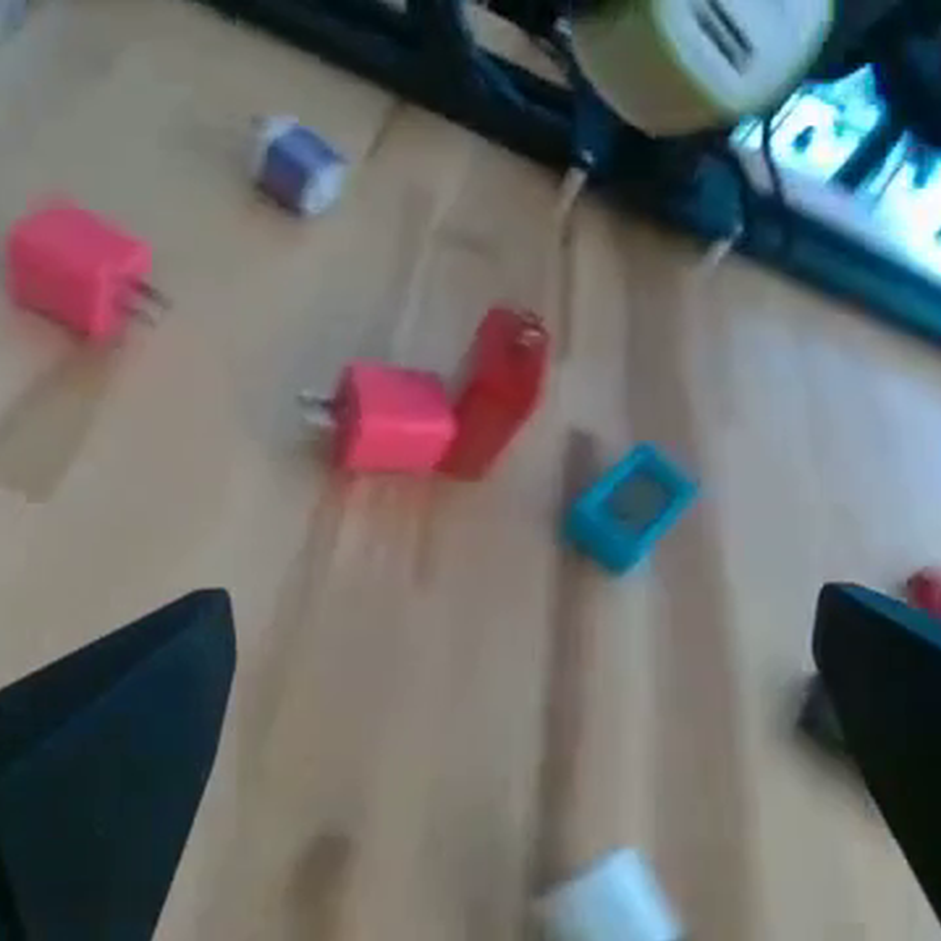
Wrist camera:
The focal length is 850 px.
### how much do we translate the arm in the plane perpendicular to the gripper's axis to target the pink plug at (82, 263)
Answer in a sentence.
Lining the jaws up with the pink plug at (82, 263) requires a translation of 145 millimeters left and 20 millimeters up.

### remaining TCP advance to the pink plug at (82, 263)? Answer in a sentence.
Projected onto the approach axis, the distance from the fingertips to the pink plug at (82, 263) comes to 207 millimeters.

